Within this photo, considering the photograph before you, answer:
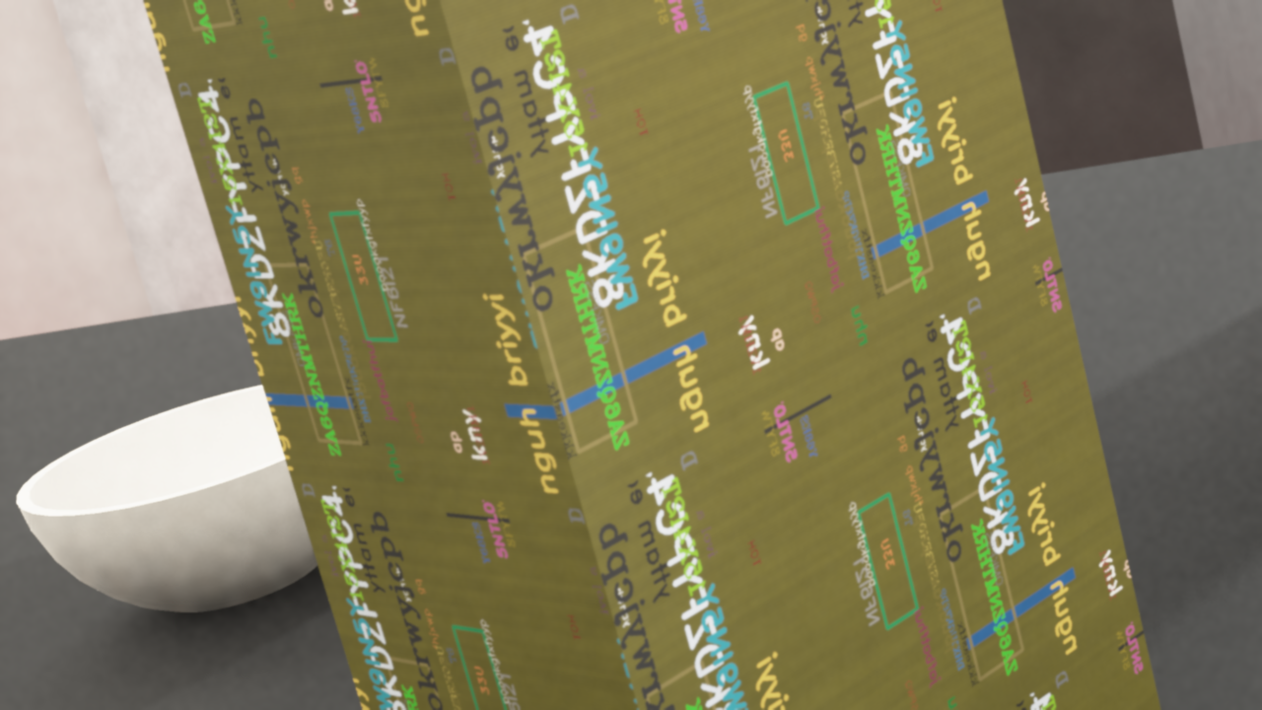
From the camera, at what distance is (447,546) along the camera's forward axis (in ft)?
1.064

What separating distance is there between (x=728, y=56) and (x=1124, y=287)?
358 millimetres

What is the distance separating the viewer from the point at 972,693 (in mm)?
348

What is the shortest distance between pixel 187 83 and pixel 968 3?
0.355 feet

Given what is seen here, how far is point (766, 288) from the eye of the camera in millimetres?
320

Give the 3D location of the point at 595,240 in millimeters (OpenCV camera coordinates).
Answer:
(-4, -14, 301)

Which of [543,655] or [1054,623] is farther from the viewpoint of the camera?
[1054,623]

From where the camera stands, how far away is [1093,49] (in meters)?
1.592

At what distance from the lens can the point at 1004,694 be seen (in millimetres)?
352

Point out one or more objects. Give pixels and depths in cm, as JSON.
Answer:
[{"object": "bowl", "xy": [183, 531], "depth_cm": 55.7}]

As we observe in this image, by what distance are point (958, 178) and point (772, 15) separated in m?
0.042

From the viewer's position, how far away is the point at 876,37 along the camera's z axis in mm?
333

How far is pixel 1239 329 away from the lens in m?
0.590

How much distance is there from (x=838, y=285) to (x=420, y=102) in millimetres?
66

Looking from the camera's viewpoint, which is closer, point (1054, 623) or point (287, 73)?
point (287, 73)

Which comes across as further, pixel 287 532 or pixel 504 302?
pixel 287 532

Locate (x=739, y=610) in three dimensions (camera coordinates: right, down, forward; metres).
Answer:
(0.014, 0.033, 0.317)

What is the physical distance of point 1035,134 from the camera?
5.339 ft
